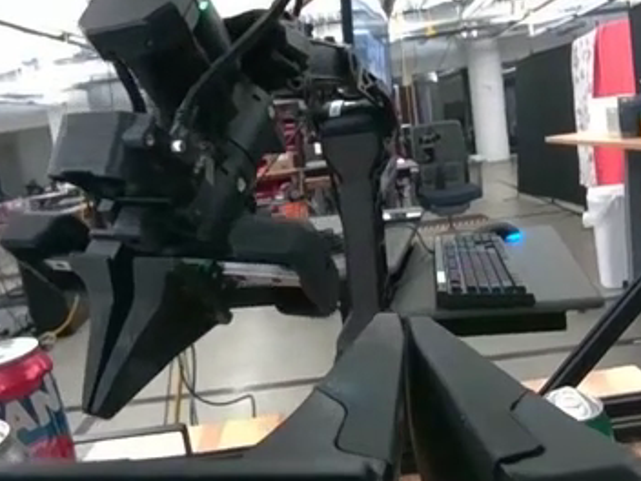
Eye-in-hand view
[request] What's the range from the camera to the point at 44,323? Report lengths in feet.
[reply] 13.2
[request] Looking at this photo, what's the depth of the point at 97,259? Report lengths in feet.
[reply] 1.0
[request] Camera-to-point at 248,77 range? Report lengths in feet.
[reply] 1.2
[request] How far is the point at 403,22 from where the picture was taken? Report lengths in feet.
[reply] 16.4
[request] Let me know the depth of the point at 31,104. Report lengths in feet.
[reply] 16.3
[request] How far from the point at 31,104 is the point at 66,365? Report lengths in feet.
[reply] 8.3
